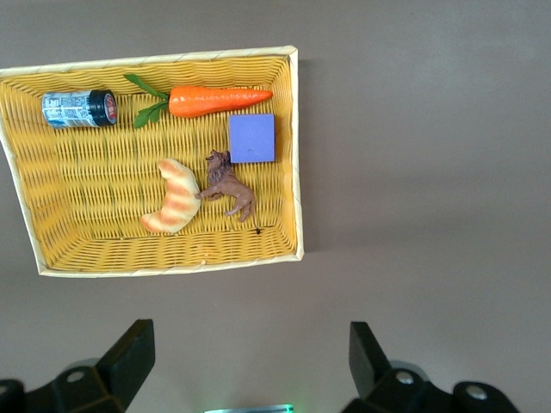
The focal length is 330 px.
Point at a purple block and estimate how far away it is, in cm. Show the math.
Position in the image: (251, 131)
Edges: (251, 114), (251, 162)
Apparent span = 162 - 114 = 48 px
Physical span: about 6.2 cm
Distance = focal length * physical span / apparent span = 330 * 6.2 / 48 = 42.6 cm
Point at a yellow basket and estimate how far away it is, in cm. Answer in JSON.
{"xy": [87, 182], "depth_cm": 50.6}
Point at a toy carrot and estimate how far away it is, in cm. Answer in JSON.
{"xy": [186, 101], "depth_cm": 45.0}
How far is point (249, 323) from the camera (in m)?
0.589
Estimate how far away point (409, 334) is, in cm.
61.0
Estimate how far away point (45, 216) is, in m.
0.484
